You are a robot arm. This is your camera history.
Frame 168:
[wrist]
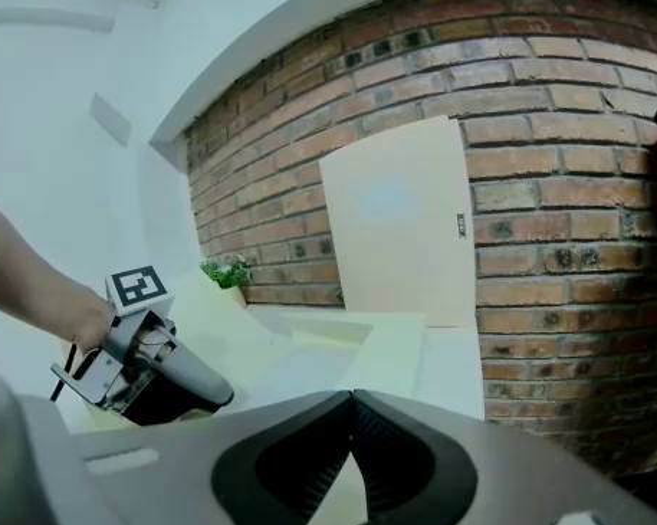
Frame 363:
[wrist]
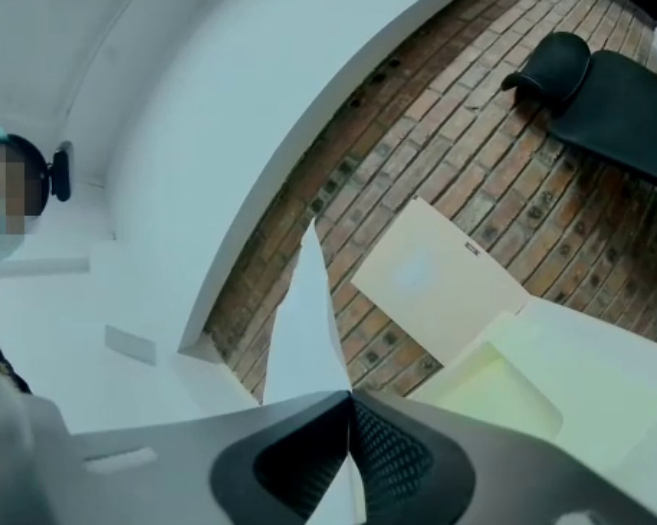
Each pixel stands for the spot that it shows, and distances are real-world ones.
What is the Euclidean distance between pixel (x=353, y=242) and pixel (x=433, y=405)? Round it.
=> 17 inches
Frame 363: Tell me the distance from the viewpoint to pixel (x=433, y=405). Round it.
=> 13 inches
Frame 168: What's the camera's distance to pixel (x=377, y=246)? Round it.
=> 14 inches
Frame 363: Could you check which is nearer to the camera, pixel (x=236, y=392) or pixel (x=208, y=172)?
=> Pixel (x=208, y=172)
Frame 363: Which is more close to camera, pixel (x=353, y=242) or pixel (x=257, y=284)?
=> Pixel (x=353, y=242)
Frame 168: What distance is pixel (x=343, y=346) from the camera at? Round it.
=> 13 inches
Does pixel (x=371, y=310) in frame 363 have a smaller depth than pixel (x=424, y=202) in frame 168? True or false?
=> False
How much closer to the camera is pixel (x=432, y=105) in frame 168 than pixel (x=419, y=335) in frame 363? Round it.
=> 4 inches
